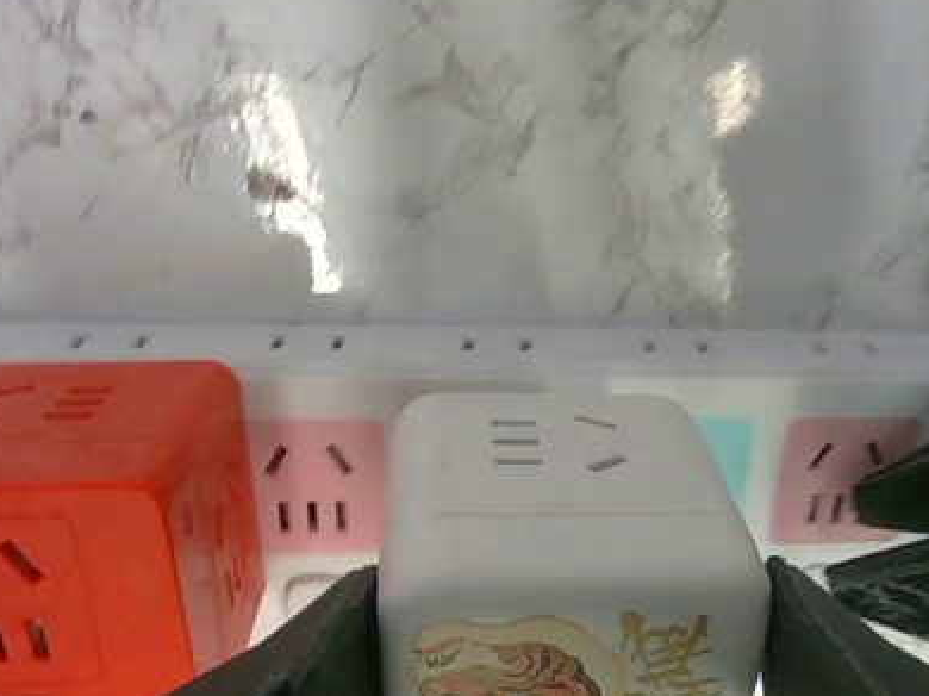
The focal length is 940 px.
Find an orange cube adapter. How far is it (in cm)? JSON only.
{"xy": [36, 558], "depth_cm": 14.2}
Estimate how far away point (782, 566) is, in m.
0.141
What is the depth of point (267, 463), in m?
0.203
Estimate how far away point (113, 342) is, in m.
0.200
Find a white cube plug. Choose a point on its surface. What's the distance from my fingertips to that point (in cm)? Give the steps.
Where the fingertips would meet: at (577, 583), depth ≈ 14.9 cm
White cube plug: at (577, 587), depth ≈ 12.6 cm
Forward = object depth − fingertip depth = 12.6 − 14.9 = -2.3 cm
Right of the fingertips ≈ 0.0 cm
Down from the fingertips ≈ -0.2 cm
Total distance = √(forward² + right² + down²) = √((-2.3)² + 0.0² + (-0.2)²) = 2.3 cm
